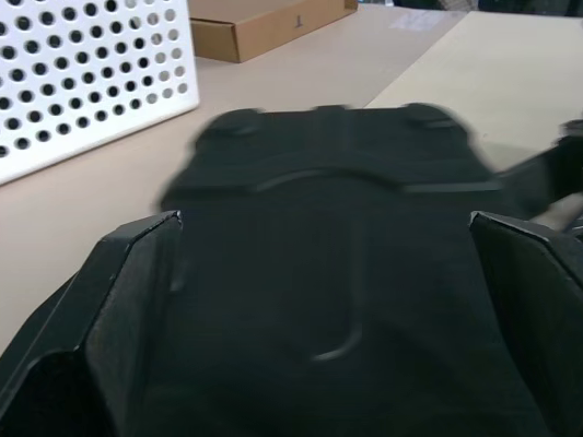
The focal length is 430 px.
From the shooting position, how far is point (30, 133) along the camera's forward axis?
0.287 metres

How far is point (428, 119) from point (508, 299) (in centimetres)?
18.0

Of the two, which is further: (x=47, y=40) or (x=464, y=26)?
(x=464, y=26)

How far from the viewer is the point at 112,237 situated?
7.8 cm

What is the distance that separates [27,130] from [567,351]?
321 mm

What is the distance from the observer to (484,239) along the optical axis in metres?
0.097

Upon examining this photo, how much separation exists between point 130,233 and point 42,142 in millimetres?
264

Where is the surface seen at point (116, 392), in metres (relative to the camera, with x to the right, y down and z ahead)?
(-0.027, 0.027, 0.066)

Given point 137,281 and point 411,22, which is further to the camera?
point 411,22

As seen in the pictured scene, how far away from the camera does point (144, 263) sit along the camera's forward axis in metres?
0.079

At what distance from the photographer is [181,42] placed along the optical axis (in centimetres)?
33.9

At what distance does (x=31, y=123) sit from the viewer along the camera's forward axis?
28.5 cm

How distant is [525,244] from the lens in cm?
8.0

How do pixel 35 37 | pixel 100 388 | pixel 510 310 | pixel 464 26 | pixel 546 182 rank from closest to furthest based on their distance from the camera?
pixel 100 388, pixel 510 310, pixel 546 182, pixel 35 37, pixel 464 26

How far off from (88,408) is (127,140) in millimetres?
307

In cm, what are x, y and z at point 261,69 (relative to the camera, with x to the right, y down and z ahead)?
(-3.2, -15.9, 45.4)

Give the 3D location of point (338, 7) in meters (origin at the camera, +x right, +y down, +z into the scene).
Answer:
(0.068, -0.307, 0.611)

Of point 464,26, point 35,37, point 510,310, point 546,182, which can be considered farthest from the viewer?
point 464,26

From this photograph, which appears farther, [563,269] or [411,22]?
[411,22]

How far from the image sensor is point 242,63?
476 millimetres

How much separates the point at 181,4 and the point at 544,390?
34.5cm

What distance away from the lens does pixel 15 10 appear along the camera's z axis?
0.838 ft

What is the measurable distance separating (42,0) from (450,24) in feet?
1.592
